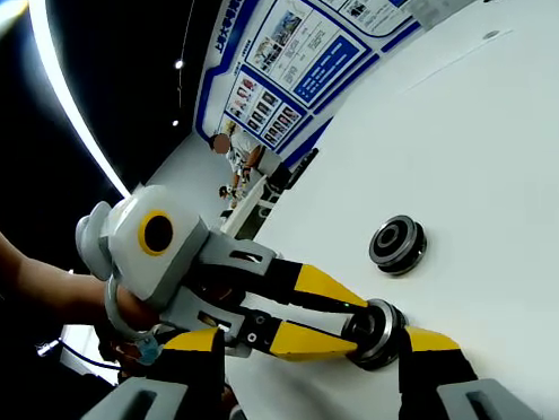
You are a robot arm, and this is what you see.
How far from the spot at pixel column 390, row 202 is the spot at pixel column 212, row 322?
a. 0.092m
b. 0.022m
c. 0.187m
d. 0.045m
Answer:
c. 0.187m
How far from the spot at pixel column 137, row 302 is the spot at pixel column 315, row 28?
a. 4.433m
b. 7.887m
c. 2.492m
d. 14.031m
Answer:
c. 2.492m
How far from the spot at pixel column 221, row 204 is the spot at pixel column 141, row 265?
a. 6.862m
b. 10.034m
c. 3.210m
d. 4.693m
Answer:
d. 4.693m
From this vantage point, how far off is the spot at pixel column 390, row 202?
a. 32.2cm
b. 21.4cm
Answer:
b. 21.4cm
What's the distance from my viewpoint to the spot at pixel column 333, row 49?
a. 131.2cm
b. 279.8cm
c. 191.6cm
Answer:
c. 191.6cm
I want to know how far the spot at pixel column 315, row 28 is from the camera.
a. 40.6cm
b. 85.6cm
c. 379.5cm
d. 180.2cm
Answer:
d. 180.2cm
